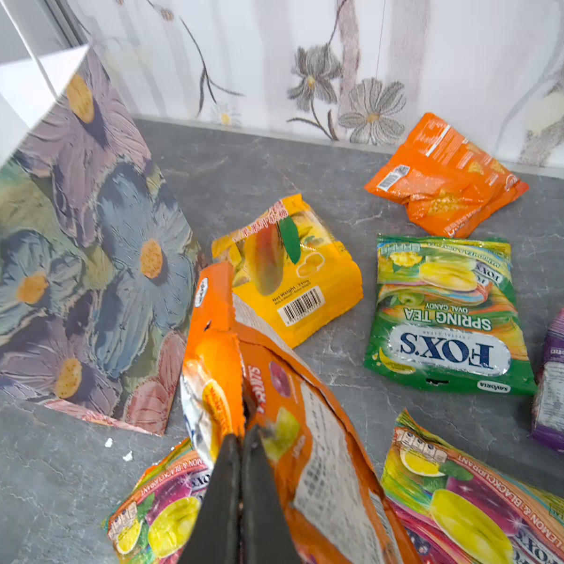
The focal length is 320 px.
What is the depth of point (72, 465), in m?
0.351
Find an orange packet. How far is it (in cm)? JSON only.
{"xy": [442, 177], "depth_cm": 38.5}
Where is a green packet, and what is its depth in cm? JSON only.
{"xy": [446, 335], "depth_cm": 30.1}
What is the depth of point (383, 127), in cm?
50.1
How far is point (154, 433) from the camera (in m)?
0.328
